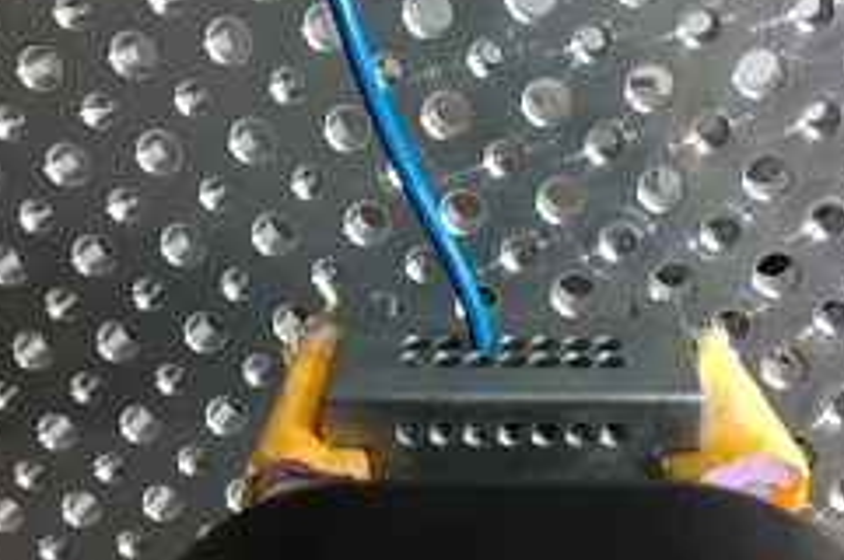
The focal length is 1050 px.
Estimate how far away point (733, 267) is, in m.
0.209
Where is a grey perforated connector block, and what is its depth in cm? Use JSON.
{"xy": [558, 407], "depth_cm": 11.3}
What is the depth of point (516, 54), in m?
0.201
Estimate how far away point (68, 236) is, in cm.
22.4
